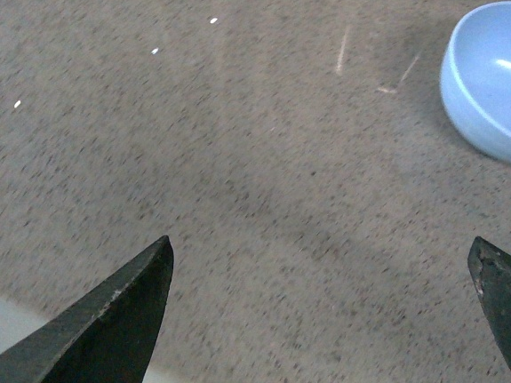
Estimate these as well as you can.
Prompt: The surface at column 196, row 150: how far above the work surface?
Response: About 0.000 m.

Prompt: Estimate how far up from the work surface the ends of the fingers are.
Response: About 0.127 m.

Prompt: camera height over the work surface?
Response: About 0.226 m.

